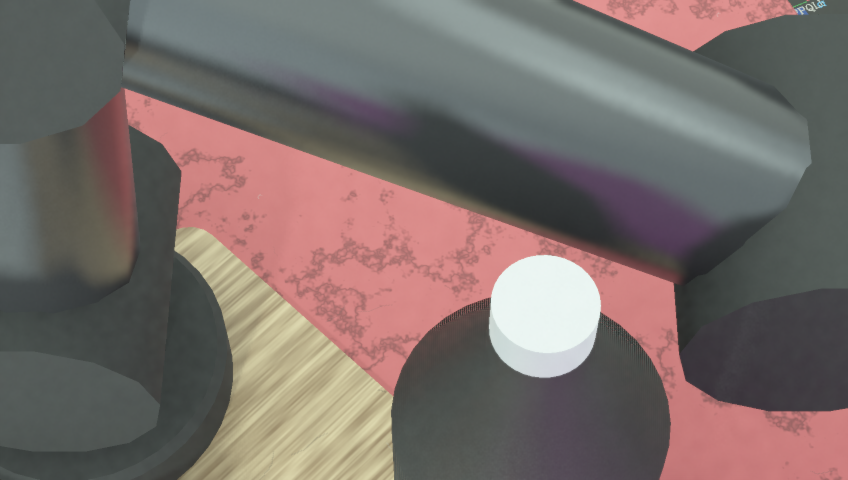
- which nearer point (167, 278) or point (420, 323): point (167, 278)
- 3D dist point (745, 21) to point (836, 405): 32 cm
- closer: point (836, 405) or point (195, 302): point (836, 405)
- estimated depth of point (153, 262): 67 cm
- point (308, 291) camera distance: 80 cm
- point (745, 21) camera depth: 88 cm
- point (195, 302) distance from point (420, 323): 11 cm
